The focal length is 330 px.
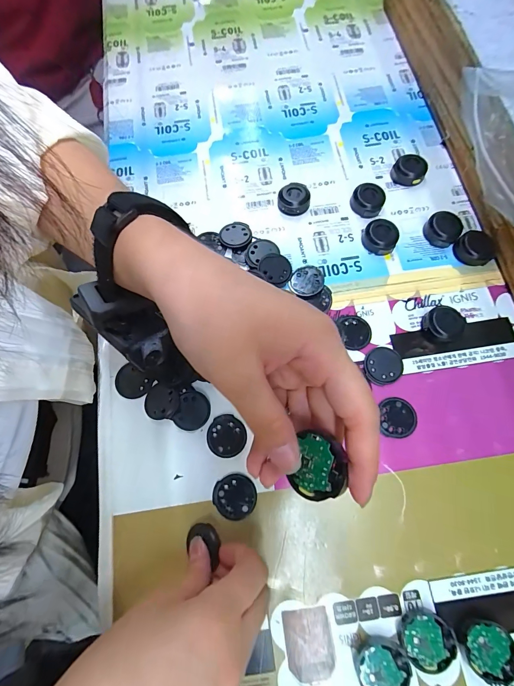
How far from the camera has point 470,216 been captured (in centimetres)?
30.3

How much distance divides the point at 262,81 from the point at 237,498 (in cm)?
42.5

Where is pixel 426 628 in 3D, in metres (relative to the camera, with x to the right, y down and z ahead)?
(0.103, 0.174, 0.200)

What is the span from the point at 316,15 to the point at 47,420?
1.769ft

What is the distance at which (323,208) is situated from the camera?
0.309 m

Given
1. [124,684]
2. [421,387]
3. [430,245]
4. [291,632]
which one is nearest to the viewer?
[124,684]

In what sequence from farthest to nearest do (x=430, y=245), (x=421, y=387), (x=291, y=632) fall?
(x=430, y=245), (x=421, y=387), (x=291, y=632)

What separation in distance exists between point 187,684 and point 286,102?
0.462 metres

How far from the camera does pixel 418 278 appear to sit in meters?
0.285

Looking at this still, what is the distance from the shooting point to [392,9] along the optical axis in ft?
1.259

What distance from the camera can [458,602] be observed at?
0.693ft

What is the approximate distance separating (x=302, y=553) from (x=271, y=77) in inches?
18.24

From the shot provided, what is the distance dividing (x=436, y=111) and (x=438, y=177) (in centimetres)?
7.6

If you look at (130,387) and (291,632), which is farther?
(130,387)

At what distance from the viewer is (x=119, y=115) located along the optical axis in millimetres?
360

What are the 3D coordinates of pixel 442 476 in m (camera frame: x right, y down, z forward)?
(0.131, 0.095, 0.233)

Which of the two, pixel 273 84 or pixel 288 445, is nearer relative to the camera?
pixel 288 445

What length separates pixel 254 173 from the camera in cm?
32.6

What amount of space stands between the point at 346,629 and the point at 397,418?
14.0 cm

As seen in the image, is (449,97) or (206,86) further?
(206,86)

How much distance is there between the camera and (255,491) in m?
0.235

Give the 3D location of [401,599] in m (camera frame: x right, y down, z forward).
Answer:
(0.093, 0.166, 0.213)

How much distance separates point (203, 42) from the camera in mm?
392
